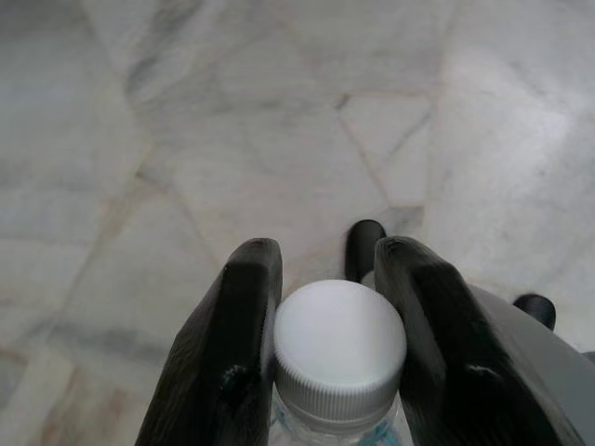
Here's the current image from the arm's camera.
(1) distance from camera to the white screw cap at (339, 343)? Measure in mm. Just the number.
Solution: 73
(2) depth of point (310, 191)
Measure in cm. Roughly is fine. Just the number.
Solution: 66
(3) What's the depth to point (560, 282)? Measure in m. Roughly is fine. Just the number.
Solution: 0.63
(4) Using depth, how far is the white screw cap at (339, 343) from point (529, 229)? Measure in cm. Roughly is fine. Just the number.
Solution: 68
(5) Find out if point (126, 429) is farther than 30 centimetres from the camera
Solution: Yes.
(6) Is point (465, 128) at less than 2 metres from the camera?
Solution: Yes.
